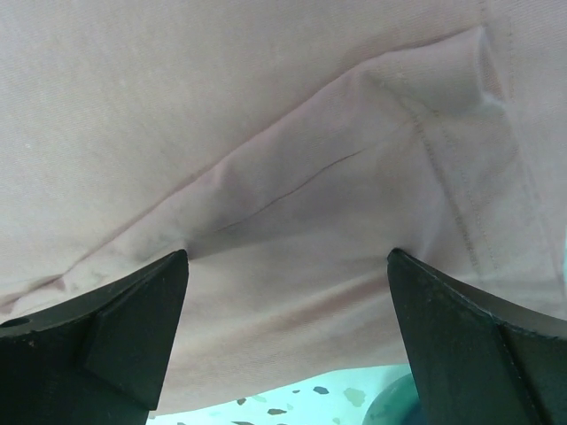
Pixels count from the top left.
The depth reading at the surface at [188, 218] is 15 cm.
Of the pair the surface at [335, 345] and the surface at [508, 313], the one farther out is the surface at [335, 345].
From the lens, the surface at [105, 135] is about 13 cm away.
